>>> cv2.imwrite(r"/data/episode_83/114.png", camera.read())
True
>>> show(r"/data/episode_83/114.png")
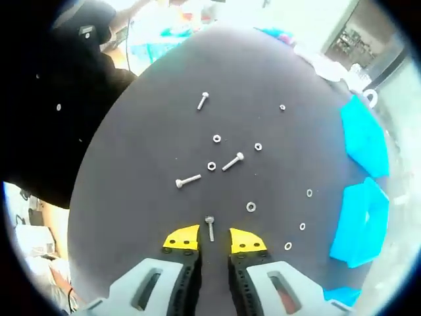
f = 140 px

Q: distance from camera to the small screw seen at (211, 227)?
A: Approximately 123 millimetres.
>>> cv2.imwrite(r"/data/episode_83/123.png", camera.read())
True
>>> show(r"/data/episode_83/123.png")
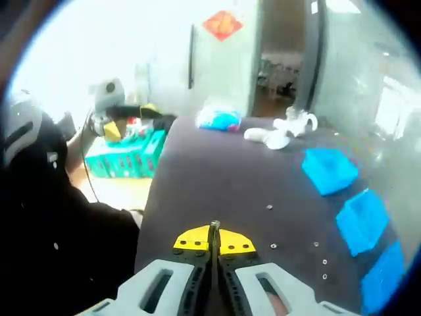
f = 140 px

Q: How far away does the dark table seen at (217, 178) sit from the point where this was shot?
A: Approximately 286 millimetres.
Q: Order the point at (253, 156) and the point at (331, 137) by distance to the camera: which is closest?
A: The point at (253, 156).
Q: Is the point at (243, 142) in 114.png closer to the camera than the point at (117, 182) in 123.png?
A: Yes.
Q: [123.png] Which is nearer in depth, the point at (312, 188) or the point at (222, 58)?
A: The point at (312, 188).
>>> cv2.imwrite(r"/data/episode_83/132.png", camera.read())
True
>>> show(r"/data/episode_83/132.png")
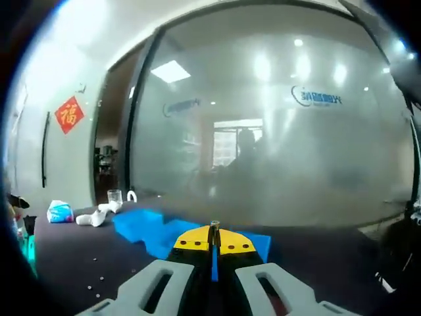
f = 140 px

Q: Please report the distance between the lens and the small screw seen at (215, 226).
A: Approximately 112 millimetres.
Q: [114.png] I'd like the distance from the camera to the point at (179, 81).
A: Approximately 166 millimetres.
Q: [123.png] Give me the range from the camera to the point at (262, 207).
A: Approximately 233 millimetres.
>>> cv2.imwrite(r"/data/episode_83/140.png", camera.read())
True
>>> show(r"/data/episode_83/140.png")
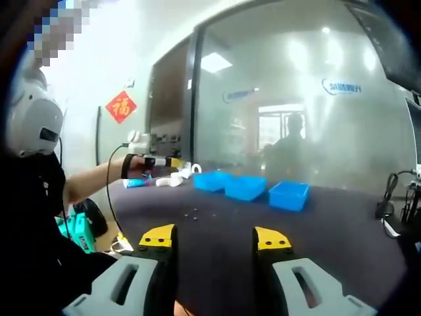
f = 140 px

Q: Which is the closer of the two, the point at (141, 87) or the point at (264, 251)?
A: The point at (264, 251).
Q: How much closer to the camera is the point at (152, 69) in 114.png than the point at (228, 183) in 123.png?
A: 105 millimetres.
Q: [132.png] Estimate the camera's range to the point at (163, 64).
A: Approximately 712 millimetres.
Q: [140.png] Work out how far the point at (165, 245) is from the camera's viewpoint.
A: Approximately 72 millimetres.
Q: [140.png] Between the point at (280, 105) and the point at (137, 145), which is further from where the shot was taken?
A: The point at (280, 105).
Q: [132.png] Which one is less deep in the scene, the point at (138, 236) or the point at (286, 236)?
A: The point at (138, 236).
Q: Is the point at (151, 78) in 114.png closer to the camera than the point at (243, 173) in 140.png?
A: Yes.
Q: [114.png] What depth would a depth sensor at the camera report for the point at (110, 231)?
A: Approximately 109 millimetres.
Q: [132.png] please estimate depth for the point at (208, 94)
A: Approximately 586 millimetres.
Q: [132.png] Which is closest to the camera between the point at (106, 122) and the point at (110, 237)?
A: The point at (110, 237).
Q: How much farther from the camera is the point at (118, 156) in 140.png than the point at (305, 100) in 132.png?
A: 1000 millimetres.
